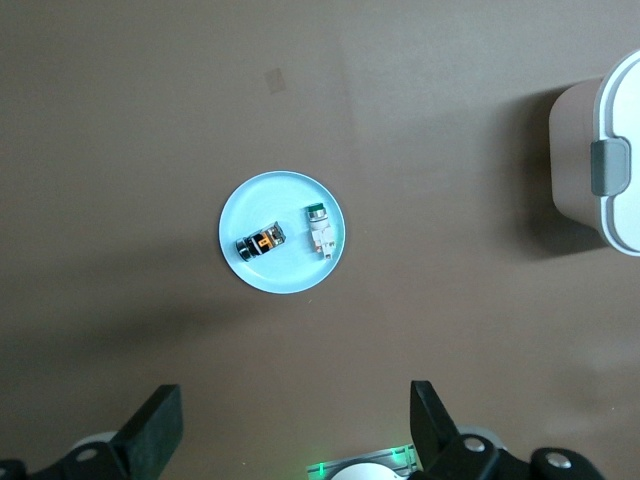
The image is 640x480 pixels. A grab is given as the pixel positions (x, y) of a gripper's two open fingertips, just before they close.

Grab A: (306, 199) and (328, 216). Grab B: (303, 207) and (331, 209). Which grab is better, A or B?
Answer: B

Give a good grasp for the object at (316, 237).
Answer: [[305, 233], [337, 226]]

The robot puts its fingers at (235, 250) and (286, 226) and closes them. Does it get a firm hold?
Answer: Yes

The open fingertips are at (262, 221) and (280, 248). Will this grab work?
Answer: Yes

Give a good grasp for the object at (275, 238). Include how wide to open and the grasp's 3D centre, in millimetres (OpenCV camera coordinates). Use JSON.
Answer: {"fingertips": [[252, 225], [269, 254]], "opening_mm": 51, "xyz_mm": [-92, -6, 580]}

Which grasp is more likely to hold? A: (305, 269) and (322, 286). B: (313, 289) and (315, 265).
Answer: A

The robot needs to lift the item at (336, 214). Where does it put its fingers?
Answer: [[291, 267], [295, 302]]

